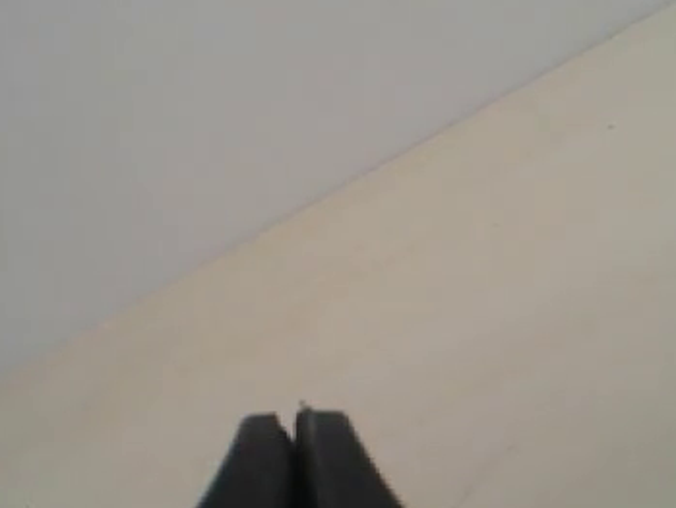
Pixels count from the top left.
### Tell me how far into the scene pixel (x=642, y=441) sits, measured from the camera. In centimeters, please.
About 39.0cm.

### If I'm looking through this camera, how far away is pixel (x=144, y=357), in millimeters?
About 651mm.

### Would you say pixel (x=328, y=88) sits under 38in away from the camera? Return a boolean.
True

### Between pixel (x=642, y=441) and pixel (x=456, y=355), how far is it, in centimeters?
About 11.9cm.

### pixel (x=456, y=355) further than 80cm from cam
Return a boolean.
False

